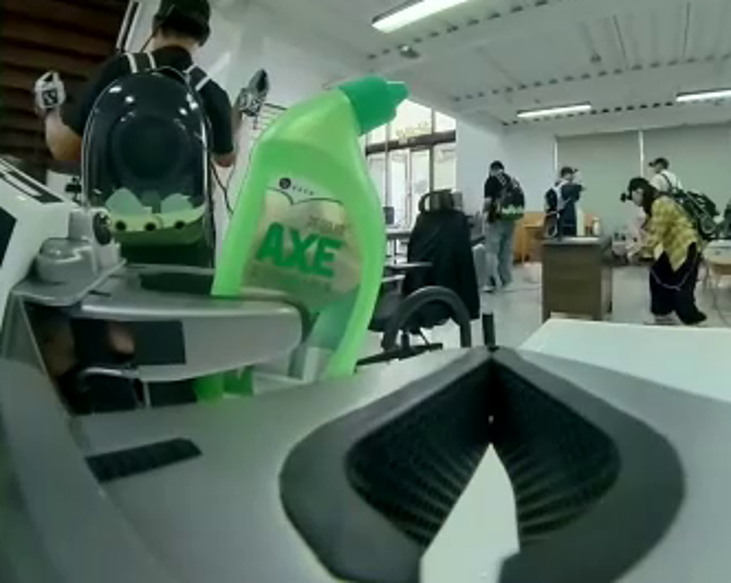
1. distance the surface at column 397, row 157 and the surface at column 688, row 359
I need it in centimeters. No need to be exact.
~455 centimeters
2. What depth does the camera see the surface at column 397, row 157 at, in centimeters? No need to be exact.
~462 centimeters
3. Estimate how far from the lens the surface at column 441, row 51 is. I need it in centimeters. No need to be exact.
~272 centimeters
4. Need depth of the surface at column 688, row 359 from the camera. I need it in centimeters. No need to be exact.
~67 centimeters
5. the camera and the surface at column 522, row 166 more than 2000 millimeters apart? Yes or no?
yes
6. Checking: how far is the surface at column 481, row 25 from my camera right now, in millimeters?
~2297 millimeters
